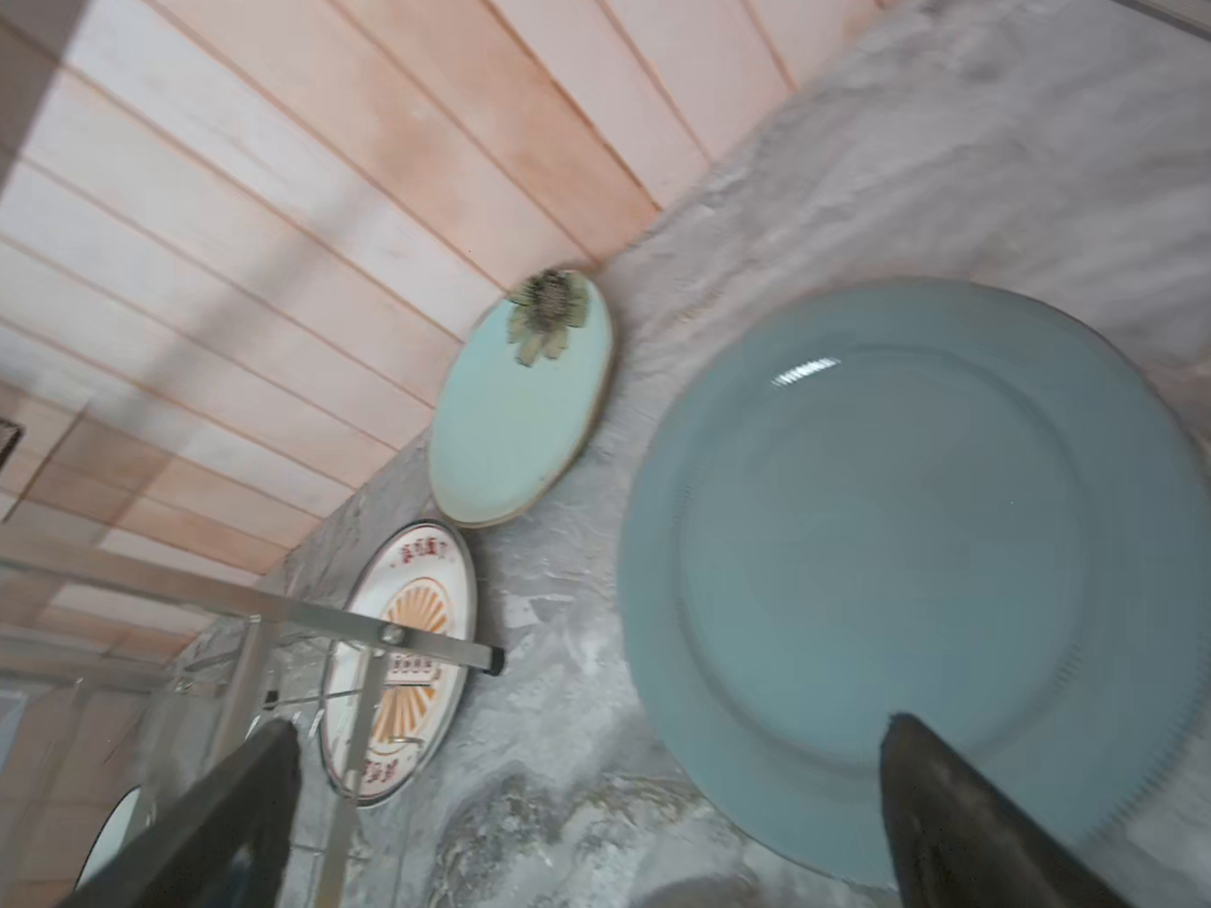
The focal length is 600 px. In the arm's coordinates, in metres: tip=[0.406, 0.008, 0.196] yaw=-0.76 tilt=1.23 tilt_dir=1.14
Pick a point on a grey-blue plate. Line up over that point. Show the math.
Grey-blue plate: pixel (922, 529)
Going straight down, the gripper lands at: (937, 817)
Gap right in the picture: about 0.026 m, after correcting for the viewing angle (in raw pixels, the point is left of the landing spot)
Gap up in the picture: about 0.093 m
Picture right, in the arm's axes = (cos(yaw), sin(yaw)) = (cos(-0.76), sin(-0.76)) = (0.725, -0.689)
Picture up, in the arm's axes = (-sin(yaw), cos(yaw)) = (0.689, 0.725)
Move = gap right * picture right + gap up * picture up = 0.026 * (0.725, -0.689) + 0.093 * (0.689, 0.725) = (0.083, 0.050) m
Target = tip + move = (0.406, 0.008) + (0.083, 0.050) = (0.489, 0.058) m
Distance to move = sqrt(0.083^2 + 0.050^2) = 0.097 m
Already lined up (within 0.02 m)? 0.097 >= 0.02, so no
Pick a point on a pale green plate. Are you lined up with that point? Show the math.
Pale green plate: pixel (513, 418)
Going straight down, the gripper lands at: (937, 817)
Gap right in the picture: about -0.224 m
Gap up in the picture: about 0.260 m
Picture right, in the arm's axes = (cos(yaw), sin(yaw)) = (cos(-0.76), sin(-0.76)) = (0.725, -0.689)
Picture up, in the arm's axes = (-sin(yaw), cos(yaw)) = (0.689, 0.725)
Move = gap right * picture right + gap up * picture up = -0.224 * (0.725, -0.689) + 0.260 * (0.689, 0.725) = (0.017, 0.343) m
Target = tip + move = (0.406, 0.008) + (0.017, 0.343) = (0.423, 0.351) m
Distance to move = sqrt(0.017^2 + 0.343^2) = 0.343 m
Lined up (within 0.02 m)? 0.343 >= 0.02, so no
